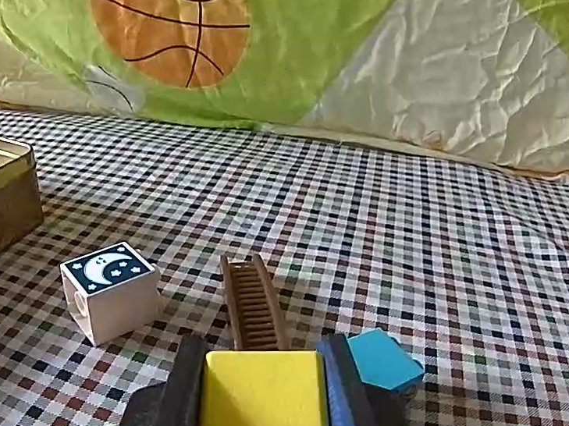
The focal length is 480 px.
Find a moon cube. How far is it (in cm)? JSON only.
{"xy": [112, 284], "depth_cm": 20.9}
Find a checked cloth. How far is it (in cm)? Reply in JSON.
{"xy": [567, 319], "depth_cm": 24.9}
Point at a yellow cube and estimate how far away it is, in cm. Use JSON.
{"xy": [264, 403], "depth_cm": 9.8}
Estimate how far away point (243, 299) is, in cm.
23.6
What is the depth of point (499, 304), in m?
0.26
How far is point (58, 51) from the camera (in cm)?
43.7
